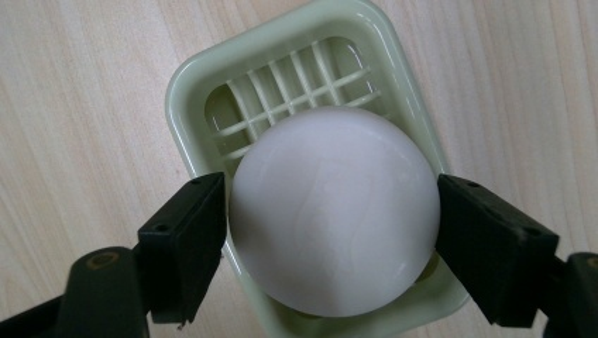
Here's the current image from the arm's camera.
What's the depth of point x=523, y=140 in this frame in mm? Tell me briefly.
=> The camera is separated from point x=523, y=140 by 135 mm.
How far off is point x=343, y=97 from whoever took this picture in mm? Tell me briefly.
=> Point x=343, y=97 appears at a camera distance of 125 mm.
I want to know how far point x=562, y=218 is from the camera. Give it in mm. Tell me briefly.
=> From where the picture was taken, point x=562, y=218 is about 138 mm away.
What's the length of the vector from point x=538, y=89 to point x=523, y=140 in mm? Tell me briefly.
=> The real-world distance between point x=538, y=89 and point x=523, y=140 is approximately 22 mm.
